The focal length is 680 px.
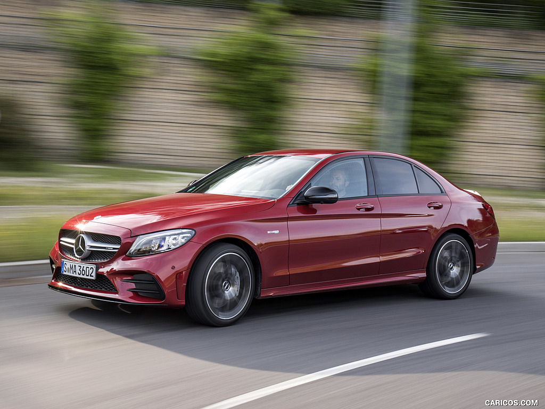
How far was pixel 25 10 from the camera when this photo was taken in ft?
75.6

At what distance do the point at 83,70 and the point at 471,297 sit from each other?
16103 mm

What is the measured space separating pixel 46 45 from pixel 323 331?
62.2 ft

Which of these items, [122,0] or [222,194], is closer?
[222,194]

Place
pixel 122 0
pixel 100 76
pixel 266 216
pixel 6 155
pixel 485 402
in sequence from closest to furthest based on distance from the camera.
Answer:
1. pixel 485 402
2. pixel 266 216
3. pixel 6 155
4. pixel 100 76
5. pixel 122 0

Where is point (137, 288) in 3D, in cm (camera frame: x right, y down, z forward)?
(-111, 69, 557)

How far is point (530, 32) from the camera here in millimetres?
26219

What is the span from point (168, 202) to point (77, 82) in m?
15.8

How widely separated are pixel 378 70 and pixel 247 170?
54.7ft

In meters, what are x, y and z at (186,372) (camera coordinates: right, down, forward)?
(-0.60, 1.16, 4.68)

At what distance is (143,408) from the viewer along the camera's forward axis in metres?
4.00

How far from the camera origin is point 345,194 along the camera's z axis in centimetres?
687

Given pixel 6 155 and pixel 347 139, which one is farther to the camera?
pixel 347 139

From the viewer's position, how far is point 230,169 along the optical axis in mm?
7422

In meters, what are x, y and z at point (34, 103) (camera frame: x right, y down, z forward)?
(-7.64, -3.25, 21.75)

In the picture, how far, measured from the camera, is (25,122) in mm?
18641

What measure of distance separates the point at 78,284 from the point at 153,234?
2.83 ft

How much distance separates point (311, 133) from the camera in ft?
77.6

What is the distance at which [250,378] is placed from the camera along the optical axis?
4.63 meters

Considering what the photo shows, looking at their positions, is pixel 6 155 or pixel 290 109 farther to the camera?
pixel 290 109

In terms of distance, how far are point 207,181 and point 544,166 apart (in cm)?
2020

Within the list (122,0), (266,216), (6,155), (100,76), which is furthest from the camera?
(122,0)

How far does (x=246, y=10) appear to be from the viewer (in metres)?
25.9
